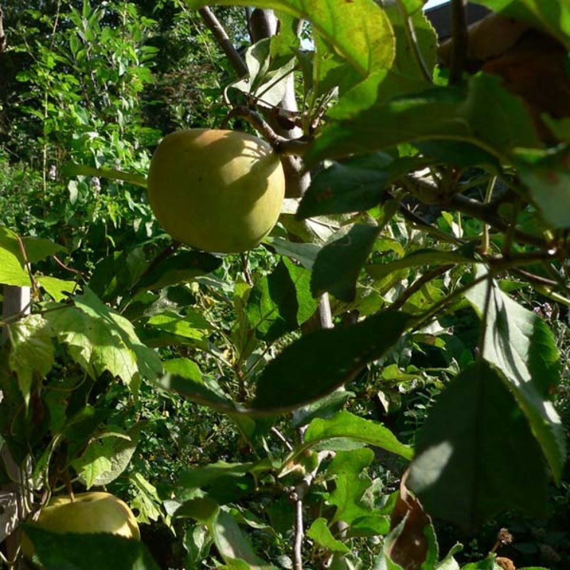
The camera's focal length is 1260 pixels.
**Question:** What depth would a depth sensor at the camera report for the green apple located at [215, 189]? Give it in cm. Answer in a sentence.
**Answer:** From the lens, the green apple located at [215, 189] is about 67.9 cm away.

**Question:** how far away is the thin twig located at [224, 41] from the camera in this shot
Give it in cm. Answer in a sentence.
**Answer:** The image puts the thin twig located at [224, 41] at a depth of 80.4 cm.

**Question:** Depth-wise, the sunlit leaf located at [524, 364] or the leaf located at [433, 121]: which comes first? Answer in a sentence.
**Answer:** For the sunlit leaf located at [524, 364] versus the leaf located at [433, 121], closer to the camera is the leaf.

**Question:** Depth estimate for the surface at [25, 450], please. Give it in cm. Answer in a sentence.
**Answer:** The distance from the camera to the surface at [25, 450] comes out to 88.5 cm.

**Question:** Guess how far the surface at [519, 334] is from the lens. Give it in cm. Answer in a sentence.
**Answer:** Relative to the camera, the surface at [519, 334] sits at a depth of 58.5 cm.

